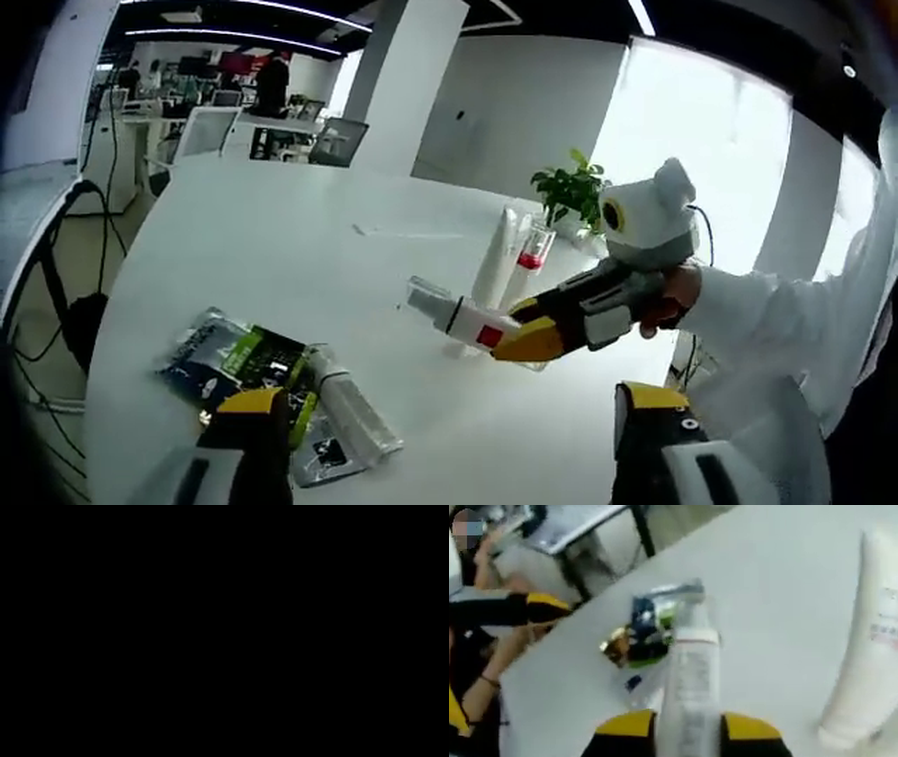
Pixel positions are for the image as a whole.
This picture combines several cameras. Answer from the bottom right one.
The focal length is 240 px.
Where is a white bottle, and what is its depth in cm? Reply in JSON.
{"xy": [690, 687], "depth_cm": 10.7}
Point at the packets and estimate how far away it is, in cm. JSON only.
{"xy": [643, 634], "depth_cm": 31.8}
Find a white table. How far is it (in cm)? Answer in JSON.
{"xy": [790, 548], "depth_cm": 42.2}
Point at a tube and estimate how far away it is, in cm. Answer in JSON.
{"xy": [895, 631], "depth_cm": 7.4}
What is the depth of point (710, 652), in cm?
12.4
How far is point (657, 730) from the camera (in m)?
0.09
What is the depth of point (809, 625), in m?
0.27
